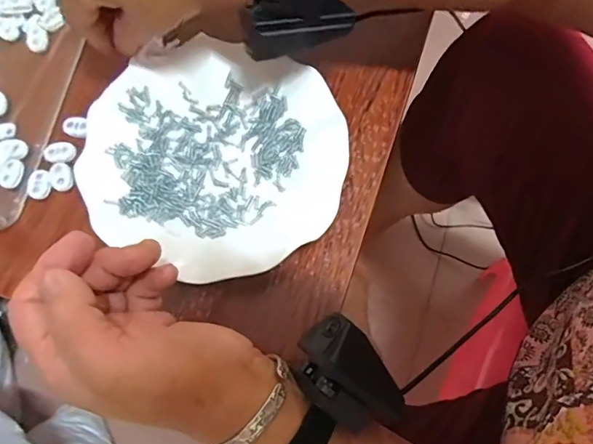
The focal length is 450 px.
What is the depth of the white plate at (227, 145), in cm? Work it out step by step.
Edge pixels: (75, 163), (349, 163)
Physical size ~ 19.7 cm
Size in the image = 349 - 75 = 274 px
Distance = focal length * physical size / size in the image = 450 * 19.7 / 274 = 32.4 cm
